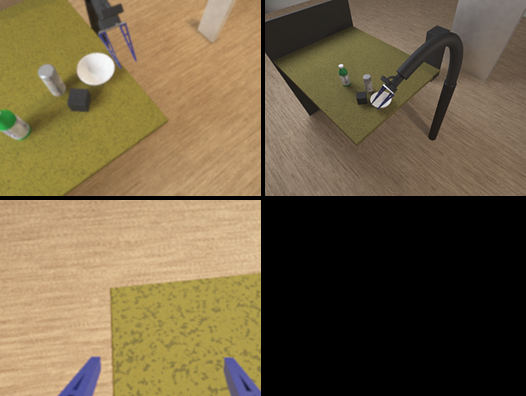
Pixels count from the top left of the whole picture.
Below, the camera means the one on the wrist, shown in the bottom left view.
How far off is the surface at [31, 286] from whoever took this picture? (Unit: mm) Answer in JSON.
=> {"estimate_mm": 1594}
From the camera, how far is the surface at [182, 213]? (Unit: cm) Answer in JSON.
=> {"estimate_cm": 190.3}
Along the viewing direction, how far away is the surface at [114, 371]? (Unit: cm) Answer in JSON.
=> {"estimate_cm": 30.6}
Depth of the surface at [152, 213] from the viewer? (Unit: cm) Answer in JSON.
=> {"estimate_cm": 192.8}
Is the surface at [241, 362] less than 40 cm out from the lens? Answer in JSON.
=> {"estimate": true}
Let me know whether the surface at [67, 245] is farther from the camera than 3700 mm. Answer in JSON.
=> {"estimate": false}
